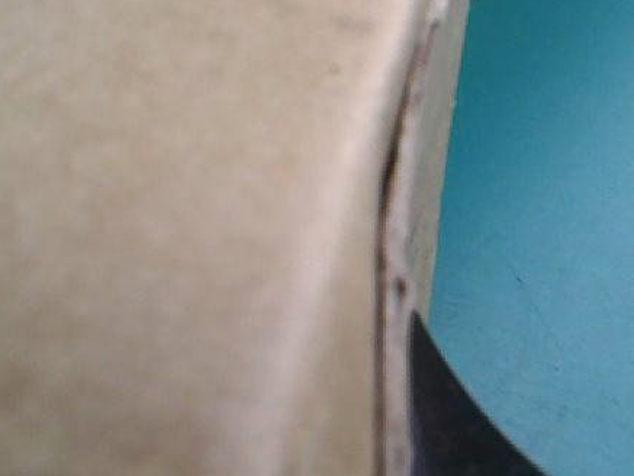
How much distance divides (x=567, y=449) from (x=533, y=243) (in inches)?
2.78

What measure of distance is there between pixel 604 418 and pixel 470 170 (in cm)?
9.9

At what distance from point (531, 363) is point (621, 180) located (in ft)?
0.265

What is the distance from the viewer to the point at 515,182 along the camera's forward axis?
0.269m

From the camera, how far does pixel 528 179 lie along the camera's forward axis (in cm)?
26.9

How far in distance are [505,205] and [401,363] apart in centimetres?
17.7

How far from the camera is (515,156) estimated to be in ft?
0.898

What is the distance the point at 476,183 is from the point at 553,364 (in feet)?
0.237

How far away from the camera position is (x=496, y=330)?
0.799ft

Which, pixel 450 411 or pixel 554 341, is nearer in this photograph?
pixel 450 411

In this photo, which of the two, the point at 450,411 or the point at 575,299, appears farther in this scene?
the point at 575,299

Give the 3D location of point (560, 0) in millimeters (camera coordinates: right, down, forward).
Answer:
(108, -105, 308)

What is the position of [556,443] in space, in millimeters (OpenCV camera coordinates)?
(74, 63, 226)

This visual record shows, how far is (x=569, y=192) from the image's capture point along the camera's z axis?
0.868 ft

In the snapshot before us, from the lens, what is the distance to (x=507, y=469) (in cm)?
7.7

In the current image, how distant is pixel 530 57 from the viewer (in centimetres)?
29.5

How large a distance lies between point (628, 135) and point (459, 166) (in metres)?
0.068

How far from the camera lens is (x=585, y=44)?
0.970ft

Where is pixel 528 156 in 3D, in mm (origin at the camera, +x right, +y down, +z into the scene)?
(82, -32, 273)

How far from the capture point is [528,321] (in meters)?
0.244
